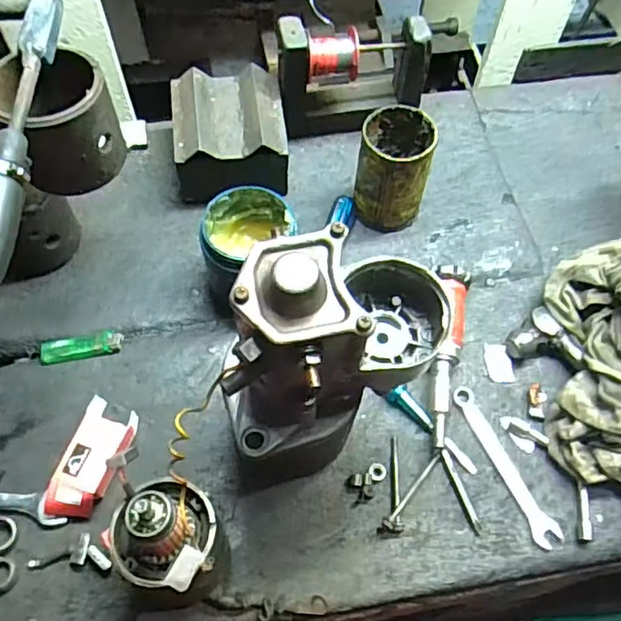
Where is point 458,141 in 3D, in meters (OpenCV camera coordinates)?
(0.187, -0.213, 0.745)

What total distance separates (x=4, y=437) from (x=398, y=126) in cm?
51.1

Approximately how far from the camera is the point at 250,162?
62.9 cm

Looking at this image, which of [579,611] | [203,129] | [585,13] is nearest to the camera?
[203,129]

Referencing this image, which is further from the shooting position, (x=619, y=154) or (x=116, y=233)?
(x=619, y=154)

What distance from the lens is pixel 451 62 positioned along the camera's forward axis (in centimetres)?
124.4

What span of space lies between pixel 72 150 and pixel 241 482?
318 mm

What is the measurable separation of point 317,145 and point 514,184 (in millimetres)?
247

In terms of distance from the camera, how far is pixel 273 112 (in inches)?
25.45

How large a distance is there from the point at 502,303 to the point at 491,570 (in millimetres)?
274

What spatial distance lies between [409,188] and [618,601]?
3.536ft

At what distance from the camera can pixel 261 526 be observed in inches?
20.53

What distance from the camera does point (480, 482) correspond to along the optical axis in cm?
53.6

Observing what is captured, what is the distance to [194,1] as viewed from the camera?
2062 mm

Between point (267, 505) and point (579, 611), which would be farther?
point (579, 611)

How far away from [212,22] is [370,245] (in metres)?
1.811

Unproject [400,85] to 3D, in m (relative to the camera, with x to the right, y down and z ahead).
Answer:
(0.107, -0.266, 0.697)

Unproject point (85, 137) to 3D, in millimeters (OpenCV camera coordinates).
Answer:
(-173, -133, 452)

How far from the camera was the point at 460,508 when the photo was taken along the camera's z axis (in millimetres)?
527

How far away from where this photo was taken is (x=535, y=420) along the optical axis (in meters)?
0.559

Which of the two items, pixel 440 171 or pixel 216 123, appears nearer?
pixel 216 123

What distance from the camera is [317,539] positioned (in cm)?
51.5

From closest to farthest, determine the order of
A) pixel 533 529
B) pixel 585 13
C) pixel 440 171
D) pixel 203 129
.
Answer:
pixel 533 529, pixel 203 129, pixel 440 171, pixel 585 13
